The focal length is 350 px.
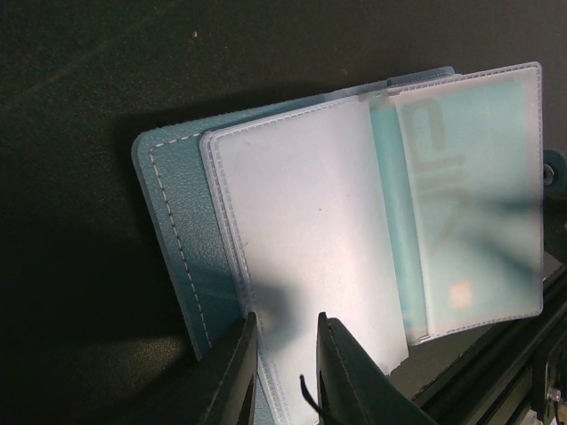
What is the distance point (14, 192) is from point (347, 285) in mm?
89

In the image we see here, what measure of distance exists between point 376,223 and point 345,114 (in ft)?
0.124

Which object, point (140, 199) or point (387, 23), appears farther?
point (387, 23)

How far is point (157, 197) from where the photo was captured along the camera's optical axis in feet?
0.261

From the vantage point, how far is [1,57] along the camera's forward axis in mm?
64

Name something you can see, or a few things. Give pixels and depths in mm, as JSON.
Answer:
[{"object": "credit cards", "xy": [471, 195], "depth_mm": 125}]

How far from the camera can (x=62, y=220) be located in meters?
0.071

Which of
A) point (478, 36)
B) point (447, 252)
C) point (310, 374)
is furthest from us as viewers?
point (478, 36)

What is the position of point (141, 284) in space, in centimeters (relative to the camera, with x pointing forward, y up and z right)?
(8.2, -1.7, -3.4)

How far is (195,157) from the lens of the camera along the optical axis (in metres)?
0.082

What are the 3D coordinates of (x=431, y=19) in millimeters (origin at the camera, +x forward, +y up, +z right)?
(158, 88, 67)

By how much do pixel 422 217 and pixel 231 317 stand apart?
0.254 ft

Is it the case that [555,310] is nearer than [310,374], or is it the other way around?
[310,374]

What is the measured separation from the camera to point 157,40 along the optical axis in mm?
82

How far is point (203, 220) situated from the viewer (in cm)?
8.4

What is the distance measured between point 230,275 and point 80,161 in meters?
0.042

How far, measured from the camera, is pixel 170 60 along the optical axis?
84 mm

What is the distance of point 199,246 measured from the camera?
3.33 inches
